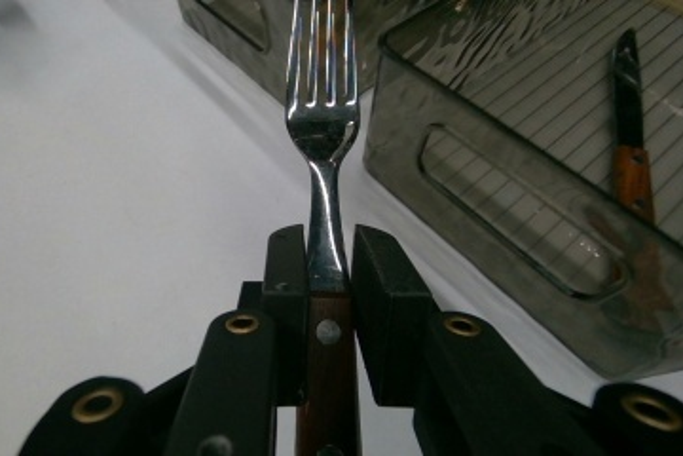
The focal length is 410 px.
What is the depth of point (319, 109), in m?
0.116
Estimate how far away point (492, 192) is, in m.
0.212
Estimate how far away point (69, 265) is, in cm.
20.9
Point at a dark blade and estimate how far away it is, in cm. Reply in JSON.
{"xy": [625, 52], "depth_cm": 25.0}
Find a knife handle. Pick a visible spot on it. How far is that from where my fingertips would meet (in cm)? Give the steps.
Where the fingertips would meet: pixel (318, 252), depth ≈ 11.2 cm
Knife handle: pixel (630, 158), depth ≈ 20.4 cm
Forward = object depth - fingertip depth = 20.4 - 11.2 = 9.2 cm
Right of the fingertips ≈ 16.3 cm
Down from the fingertips ≈ -4.1 cm
Straight-line distance = √(forward² + right² + down²) = √(9.2² + 16.3² + (-4.1)²) = 19.2 cm
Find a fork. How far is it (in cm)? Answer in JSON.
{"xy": [321, 105], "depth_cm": 11.7}
